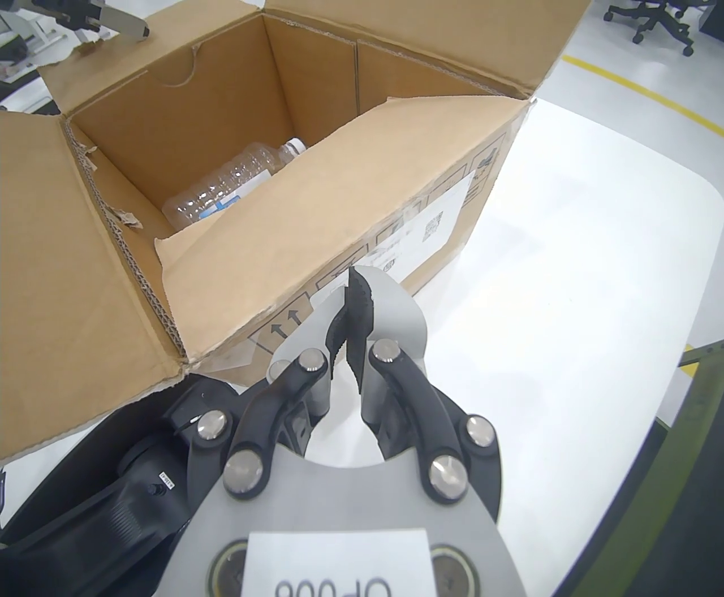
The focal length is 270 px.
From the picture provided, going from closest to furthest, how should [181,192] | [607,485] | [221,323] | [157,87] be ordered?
[221,323] → [607,485] → [157,87] → [181,192]

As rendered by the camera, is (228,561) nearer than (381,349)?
Yes

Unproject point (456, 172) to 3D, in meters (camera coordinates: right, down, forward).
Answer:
(0.059, -0.066, 0.143)

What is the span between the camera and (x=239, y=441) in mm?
63

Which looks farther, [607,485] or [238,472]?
[607,485]

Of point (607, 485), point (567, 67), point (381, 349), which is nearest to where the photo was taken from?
point (381, 349)

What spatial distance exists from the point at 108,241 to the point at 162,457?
0.644 meters

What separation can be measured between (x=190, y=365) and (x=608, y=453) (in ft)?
1.019

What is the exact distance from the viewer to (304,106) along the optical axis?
0.311 metres

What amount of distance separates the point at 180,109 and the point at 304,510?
37.3cm

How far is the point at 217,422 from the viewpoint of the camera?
0.231 feet

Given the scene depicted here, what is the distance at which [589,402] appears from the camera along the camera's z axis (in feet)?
0.721

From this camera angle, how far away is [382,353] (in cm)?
8.6

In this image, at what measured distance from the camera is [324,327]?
0.336 ft

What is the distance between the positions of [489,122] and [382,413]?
16.2 centimetres

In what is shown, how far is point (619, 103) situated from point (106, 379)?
7.300ft

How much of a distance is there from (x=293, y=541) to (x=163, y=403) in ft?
2.288

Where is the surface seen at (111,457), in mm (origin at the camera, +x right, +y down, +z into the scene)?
(-494, 342, 547)

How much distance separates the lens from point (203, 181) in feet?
1.104

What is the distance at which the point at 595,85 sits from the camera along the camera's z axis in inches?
52.79

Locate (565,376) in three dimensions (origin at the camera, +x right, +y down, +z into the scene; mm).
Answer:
(196, 74, 231)

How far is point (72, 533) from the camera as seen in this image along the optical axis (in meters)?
0.445
